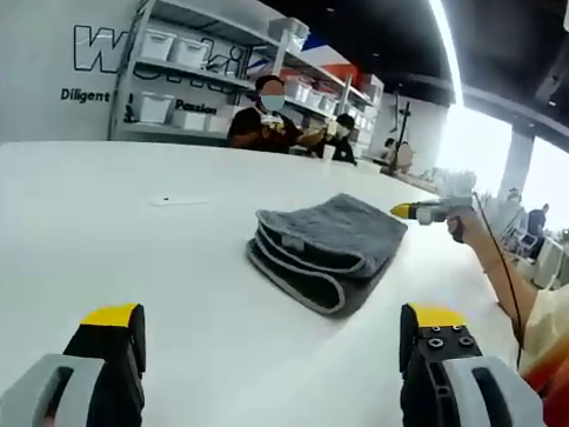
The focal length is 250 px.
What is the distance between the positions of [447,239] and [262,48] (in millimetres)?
2966

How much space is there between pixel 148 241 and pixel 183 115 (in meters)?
2.161

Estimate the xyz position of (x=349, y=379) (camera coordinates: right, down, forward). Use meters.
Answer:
(0.054, 0.134, 0.164)

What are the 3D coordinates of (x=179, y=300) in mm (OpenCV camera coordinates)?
(-95, 81, 204)

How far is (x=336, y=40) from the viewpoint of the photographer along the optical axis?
3.573 m

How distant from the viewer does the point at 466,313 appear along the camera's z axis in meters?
0.273

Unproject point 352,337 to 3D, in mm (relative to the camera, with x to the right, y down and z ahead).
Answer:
(66, 119, 214)

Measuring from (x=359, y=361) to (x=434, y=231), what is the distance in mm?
605

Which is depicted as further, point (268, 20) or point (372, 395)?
point (268, 20)

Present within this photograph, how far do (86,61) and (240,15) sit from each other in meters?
1.926

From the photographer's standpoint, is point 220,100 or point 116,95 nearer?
point 116,95

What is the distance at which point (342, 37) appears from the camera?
11.141ft

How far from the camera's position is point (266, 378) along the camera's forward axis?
0.154 metres

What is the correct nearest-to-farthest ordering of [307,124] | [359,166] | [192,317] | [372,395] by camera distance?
[372,395] → [192,317] → [359,166] → [307,124]

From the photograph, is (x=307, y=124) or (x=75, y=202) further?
(x=307, y=124)

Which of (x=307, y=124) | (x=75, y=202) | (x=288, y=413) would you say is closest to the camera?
(x=288, y=413)

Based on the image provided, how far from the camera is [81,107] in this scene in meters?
1.605

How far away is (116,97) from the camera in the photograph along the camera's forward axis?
1788mm

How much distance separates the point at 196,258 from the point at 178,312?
0.301 ft

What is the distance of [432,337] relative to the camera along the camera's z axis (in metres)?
0.075

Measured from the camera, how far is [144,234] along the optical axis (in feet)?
0.923

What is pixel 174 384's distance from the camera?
0.126m

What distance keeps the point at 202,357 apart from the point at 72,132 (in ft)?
8.466
